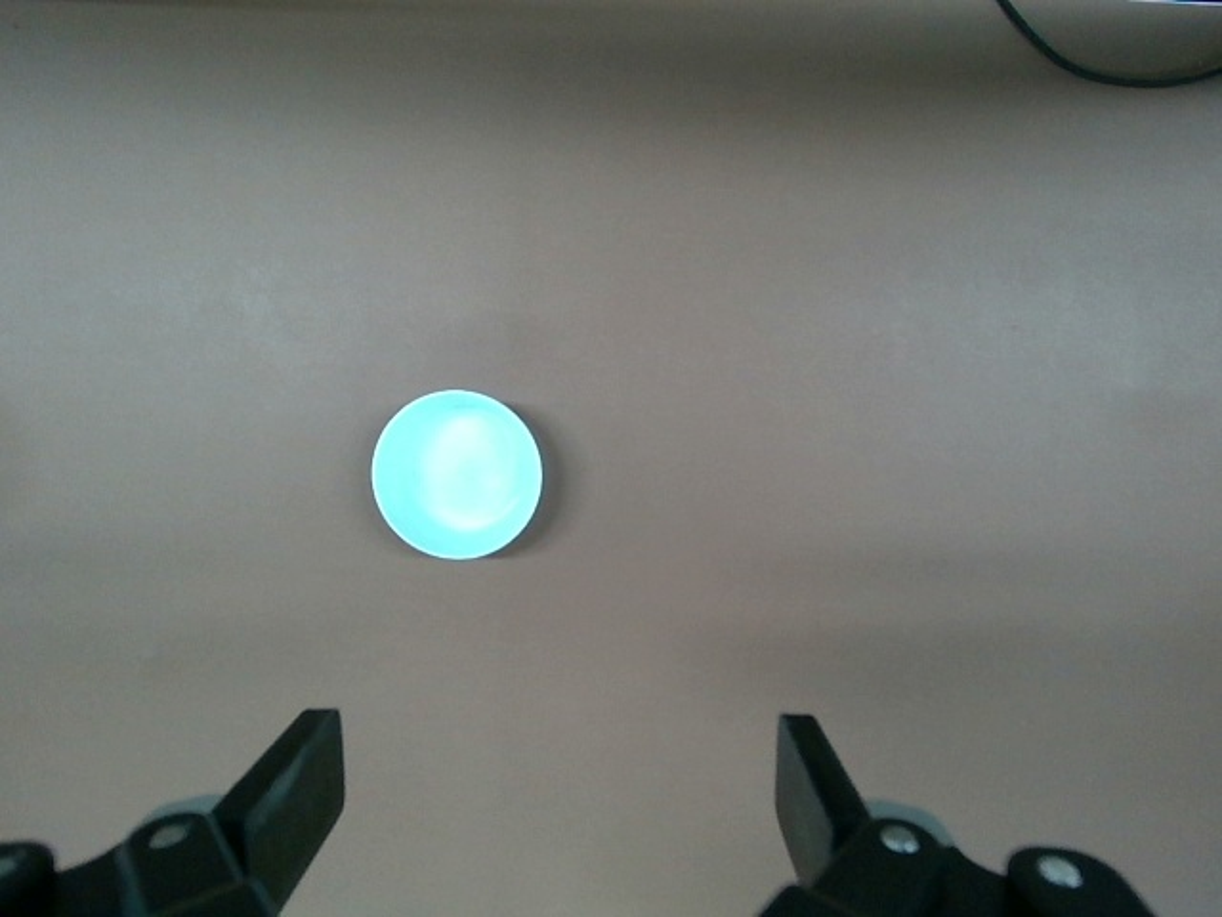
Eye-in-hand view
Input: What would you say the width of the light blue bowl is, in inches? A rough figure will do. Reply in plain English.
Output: Width-wise, the light blue bowl comes in at 5 inches.
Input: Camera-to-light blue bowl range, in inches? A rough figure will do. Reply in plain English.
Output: The camera is separated from the light blue bowl by 22 inches.
